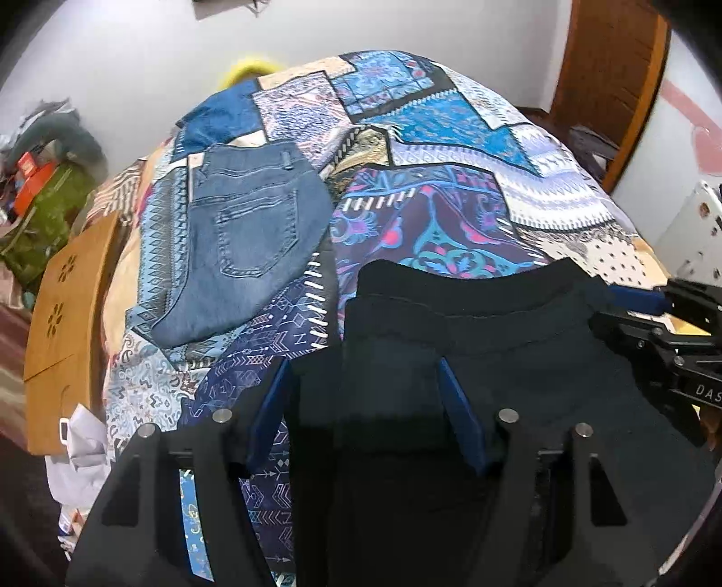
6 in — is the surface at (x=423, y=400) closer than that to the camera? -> Yes.
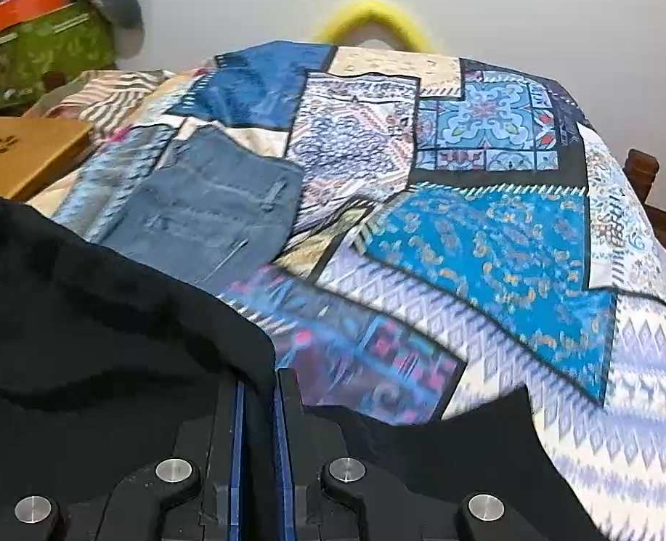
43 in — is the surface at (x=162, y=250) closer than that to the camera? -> Yes.
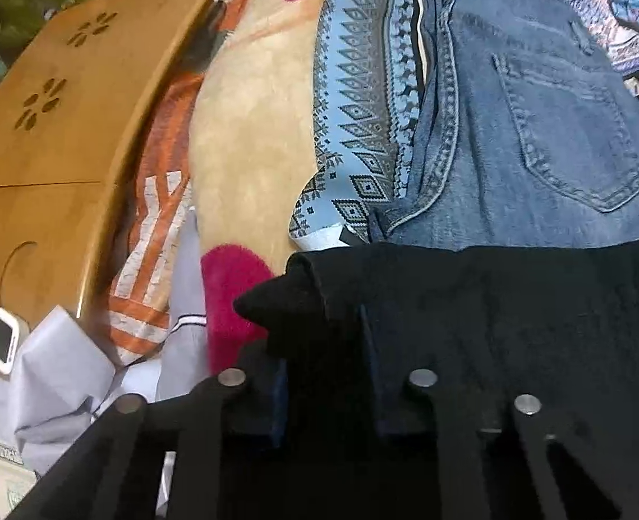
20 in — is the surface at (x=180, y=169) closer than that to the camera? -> Yes.
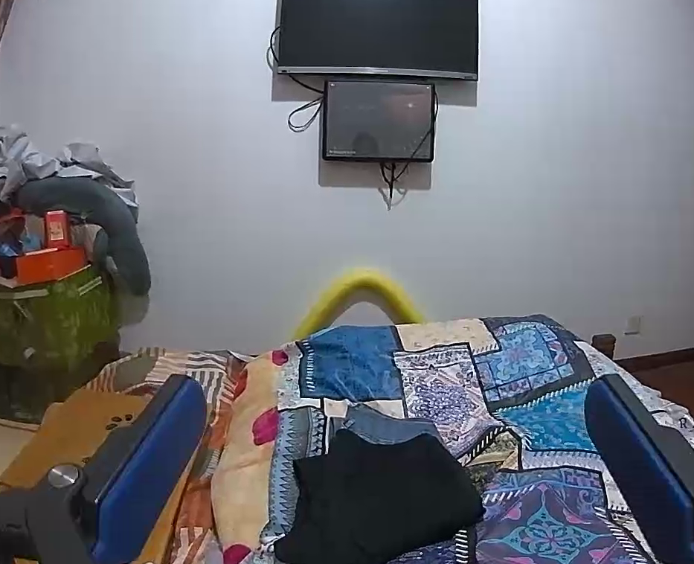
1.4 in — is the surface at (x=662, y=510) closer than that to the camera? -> No.
